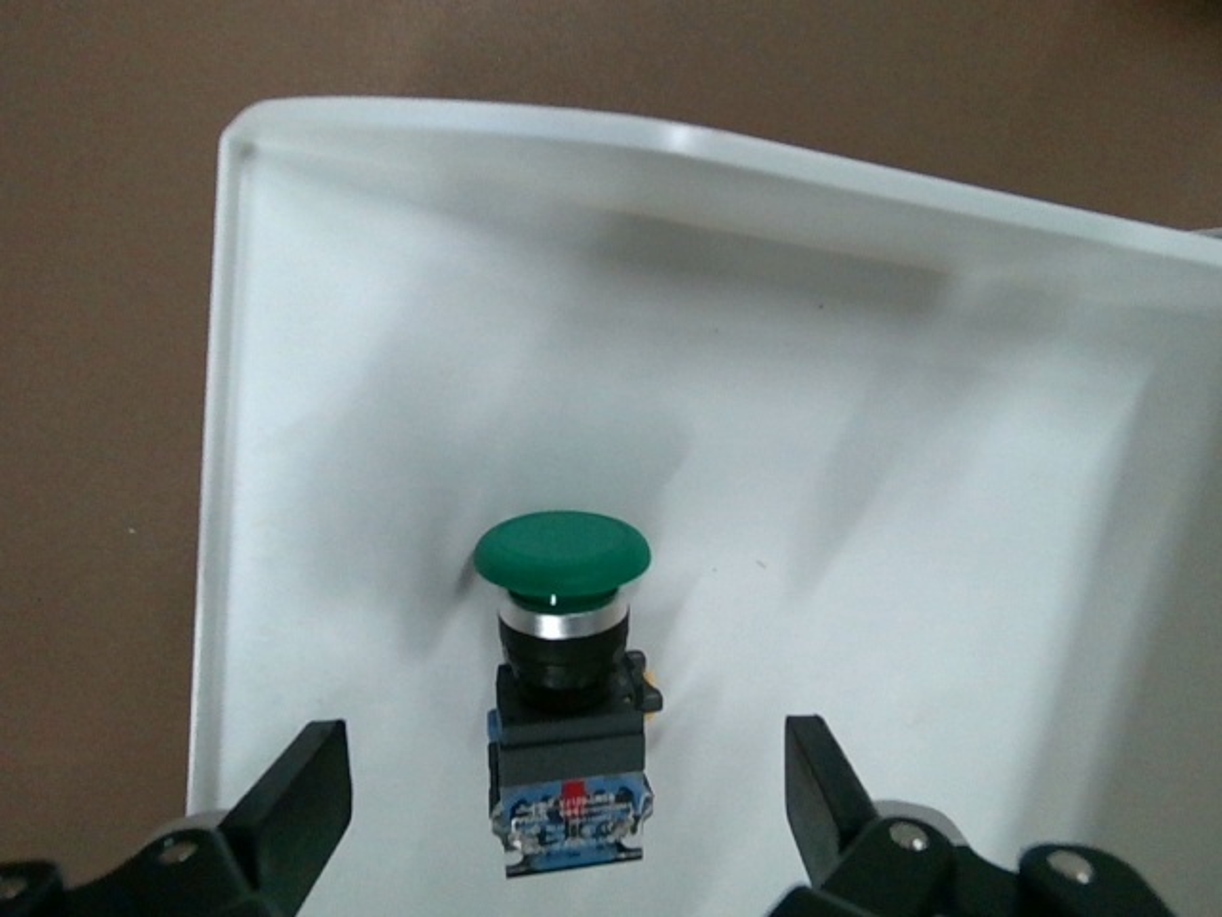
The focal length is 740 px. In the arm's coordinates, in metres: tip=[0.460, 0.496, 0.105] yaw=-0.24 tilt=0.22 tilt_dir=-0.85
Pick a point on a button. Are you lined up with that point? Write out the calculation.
Button: pixel (562, 688)
Where the gripper would land: (567, 730)
Offset right in the image ≈ 0.000 m
Offset up in the image ≈ 0.010 m
Image right, in the arm's axes = (cos(yaw), sin(yaw)) = (cos(-0.24), sin(-0.24)) = (0.971, -0.238)
Image up, in the arm's axes = (-sin(yaw), cos(yaw)) = (0.238, 0.971)
Move = offset right * image right + offset up * image up = 0.000 * (0.971, -0.238) + 0.010 * (0.238, 0.971) = (0.002, 0.010) m
Target = tip + move = (0.460, 0.496) + (0.002, 0.010) = (0.462, 0.506) m
Distance to move = sqrt(0.002^2 + 0.010^2) = 0.010 m
Lined up (within 0.02 m)? 0.010 < 0.02, so yes
